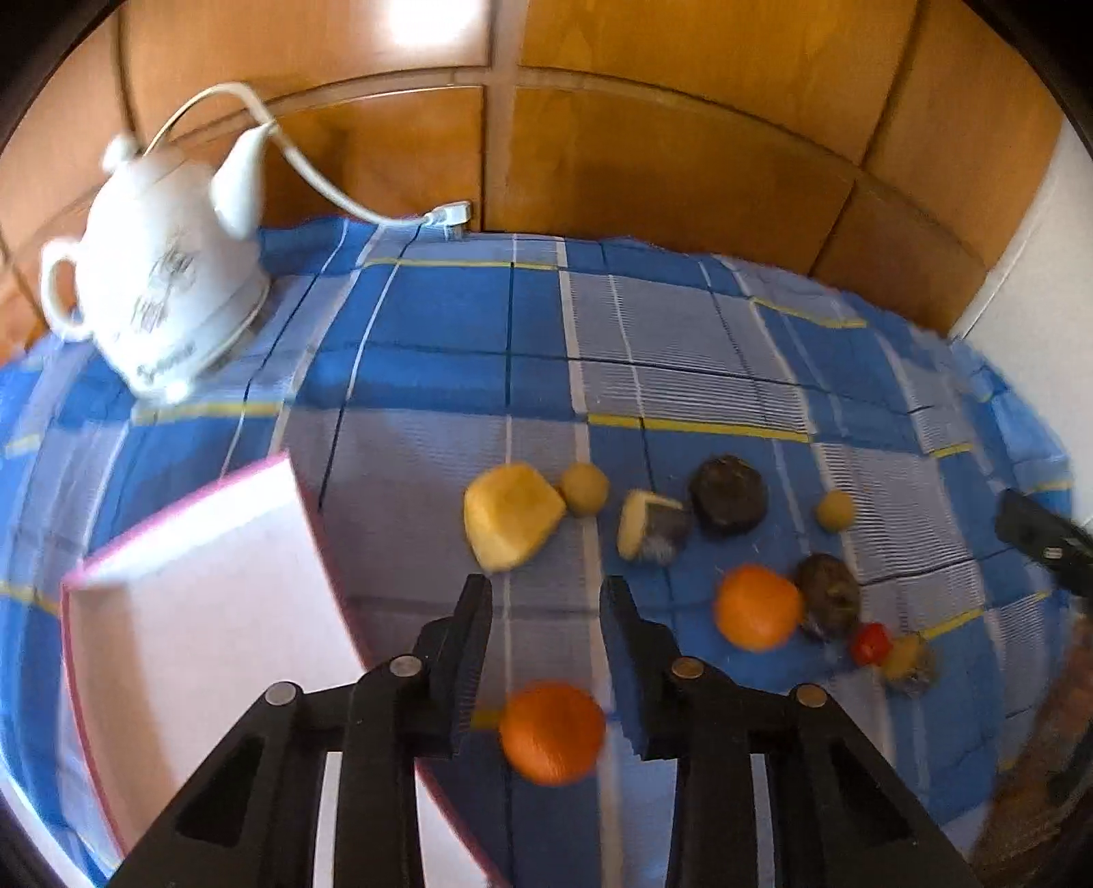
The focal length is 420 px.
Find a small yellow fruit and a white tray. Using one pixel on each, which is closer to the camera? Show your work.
Small yellow fruit: at (582, 485), depth ≈ 19.5 cm
White tray: at (214, 602), depth ≈ 15.1 cm
Depths: 15.1 < 19.5
Closer to the camera: white tray
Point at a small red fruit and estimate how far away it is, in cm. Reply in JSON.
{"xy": [871, 643], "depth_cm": 16.2}
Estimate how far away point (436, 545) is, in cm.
18.6
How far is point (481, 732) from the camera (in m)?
0.146
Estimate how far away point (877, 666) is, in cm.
16.3
